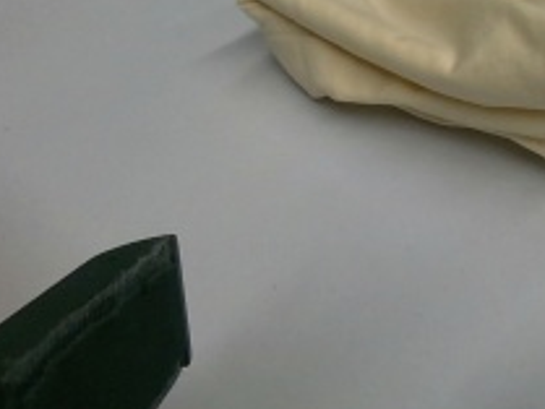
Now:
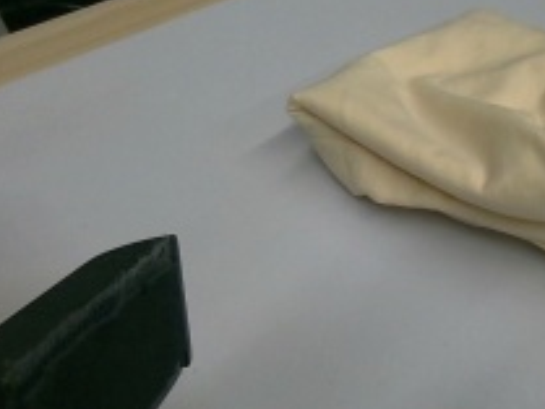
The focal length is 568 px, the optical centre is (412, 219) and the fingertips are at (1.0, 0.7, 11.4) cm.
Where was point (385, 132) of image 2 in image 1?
[343, 17]
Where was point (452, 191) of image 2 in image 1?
[418, 78]
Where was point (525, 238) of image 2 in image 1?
[502, 135]
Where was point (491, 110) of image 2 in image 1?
out of view
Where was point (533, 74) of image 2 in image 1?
out of view
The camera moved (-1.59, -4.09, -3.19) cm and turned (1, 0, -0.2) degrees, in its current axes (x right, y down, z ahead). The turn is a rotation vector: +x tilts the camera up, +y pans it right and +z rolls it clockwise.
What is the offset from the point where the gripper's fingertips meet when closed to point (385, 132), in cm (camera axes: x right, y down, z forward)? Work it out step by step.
Same point in image 1: (343, 17)
Lens distortion: small
Corrected for the turn = (343, 17) rotated by (-1, 0, 0.2) degrees = (344, 28)
Shift in y = 28 - 132 = -104 px
Pixels from centre = 28 - 219 = -191 px
Depth = (focal length · move down - pixels from centre · move ahead) / shift = (568 · (-4.09) - (-191) · (-3.19)) / (-104) = (-2323.12 - 609.29) / (-104) = -2932.41 / (-104) = 28.2 cm
Right of the camera = (x - centre x) · depth / focal length = (385 - 412) · 28.2 / 568 = -1.3 cm
Down from the camera = (y - centre y) · depth / focal length = (132 - 219) · 28.2 / 568 = -4.3 cm
Offset = (right, down, depth) - fingertips = (-1.3, -4.3, 28.2) - (1.0, 0.7, 11.4) = (-2.3, -5.0, 16.8) cm
Is that point where the fingertips would close? no
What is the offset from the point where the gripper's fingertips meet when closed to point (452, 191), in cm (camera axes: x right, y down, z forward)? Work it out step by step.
Same point in image 1: (418, 78)
Lens distortion: small
Corrected for the turn = (418, 78) rotated by (-1, 0, 0.2) degrees = (418, 89)
Shift in y = 89 - 191 = -102 px
Pixels from centre = 89 - 219 = -130 px
Depth = (focal length · move down - pixels from centre · move ahead) / shift = (568 · (-4.09) - (-130) · (-3.19)) / (-102) = (-2323.12 - 414.7) / (-102) = -2737.82 / (-102) = 26.8 cm
Right of the camera = (x - centre x) · depth / focal length = (452 - 412) · 26.8 / 568 = 1.9 cm
Down from the camera = (y - centre y) · depth / focal length = (191 - 219) · 26.8 / 568 = -1.3 cm
Offset = (right, down, depth) - fingertips = (1.9, -1.3, 26.8) - (1.0, 0.7, 11.4) = (0.9, -2.0, 15.4) cm
Is that point where the fingertips would close? no
